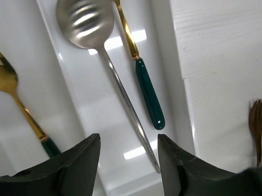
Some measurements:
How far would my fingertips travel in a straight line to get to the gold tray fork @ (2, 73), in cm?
approx 12.2cm
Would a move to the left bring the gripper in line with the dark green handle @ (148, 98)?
No.
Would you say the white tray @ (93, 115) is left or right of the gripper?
Left, I think.
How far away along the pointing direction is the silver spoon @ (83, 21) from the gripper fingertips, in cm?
7.5cm along the approach axis.
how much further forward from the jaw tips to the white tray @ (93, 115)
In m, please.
0.043m in the pointing direction.
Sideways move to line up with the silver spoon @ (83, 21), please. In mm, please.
Roughly 36mm to the left for the silver spoon @ (83, 21).
